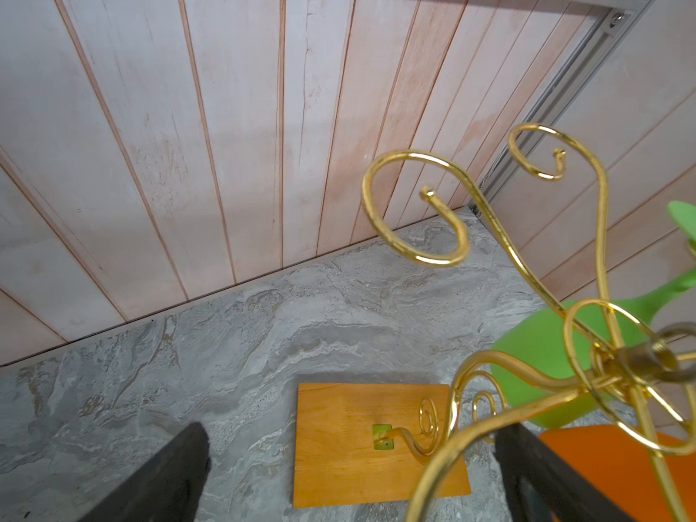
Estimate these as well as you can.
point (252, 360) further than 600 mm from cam Nope
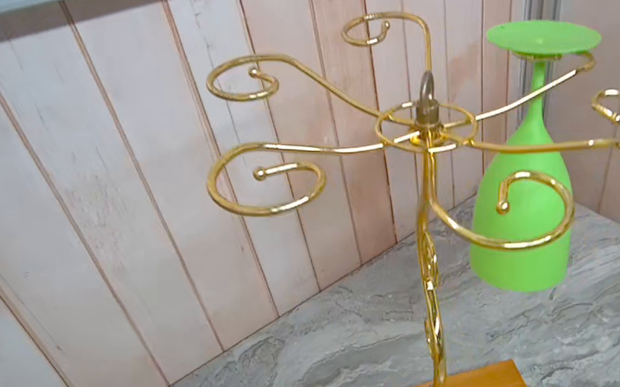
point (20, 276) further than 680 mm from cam Nope
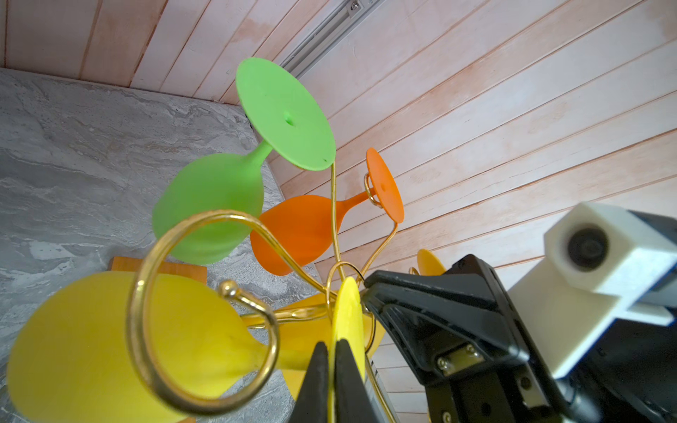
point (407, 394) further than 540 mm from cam Yep
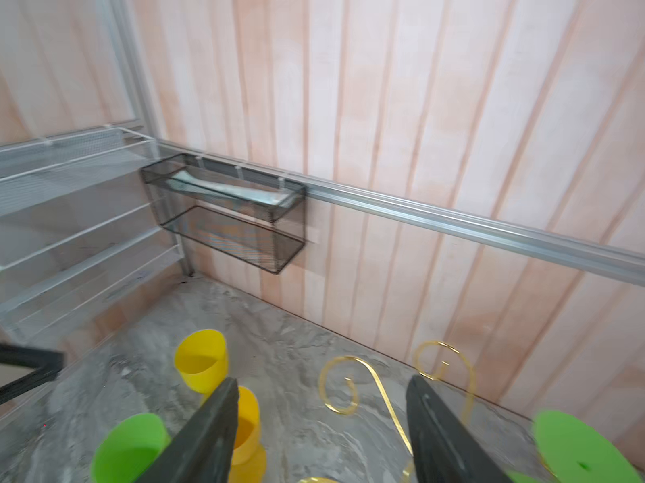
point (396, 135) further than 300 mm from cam Yep
